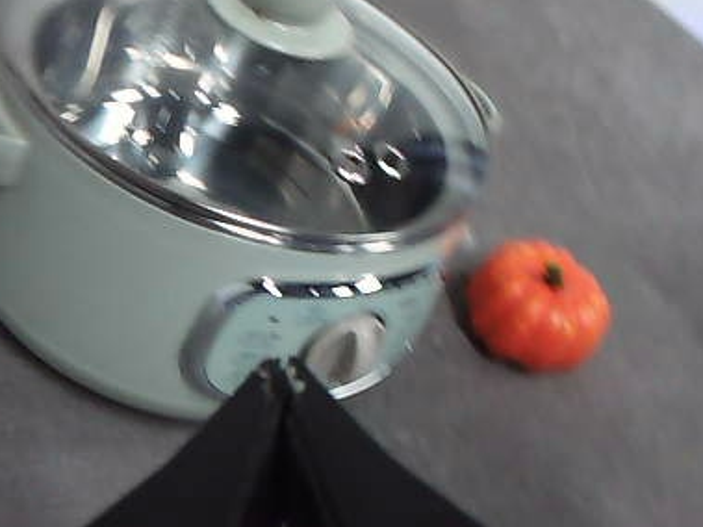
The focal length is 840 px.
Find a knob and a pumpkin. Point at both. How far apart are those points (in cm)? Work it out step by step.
Knob: pixel (344, 353), depth ≈ 35.1 cm
Pumpkin: pixel (540, 316), depth ≈ 48.5 cm
Gap in the image plane ≈ 12.3 cm
Depth gap = 48.5 - 35.1 = 13.4 cm
Straight-line distance = √(gap in the image plane² + depth gap²) = √(12.3² + 13.4²) = 18.2 cm
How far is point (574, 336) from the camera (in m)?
0.489
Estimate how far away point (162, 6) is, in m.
0.442
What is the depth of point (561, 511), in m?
0.445
